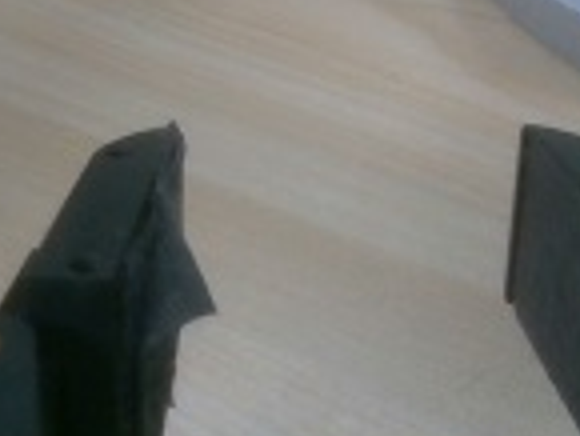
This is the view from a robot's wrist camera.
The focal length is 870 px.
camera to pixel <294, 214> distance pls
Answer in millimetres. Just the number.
191
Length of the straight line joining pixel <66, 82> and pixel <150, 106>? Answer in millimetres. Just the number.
27
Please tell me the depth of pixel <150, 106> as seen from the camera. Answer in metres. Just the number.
0.215
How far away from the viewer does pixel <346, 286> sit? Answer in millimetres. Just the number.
179
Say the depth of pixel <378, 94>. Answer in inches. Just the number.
8.2
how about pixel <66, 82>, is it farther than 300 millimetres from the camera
Nope.
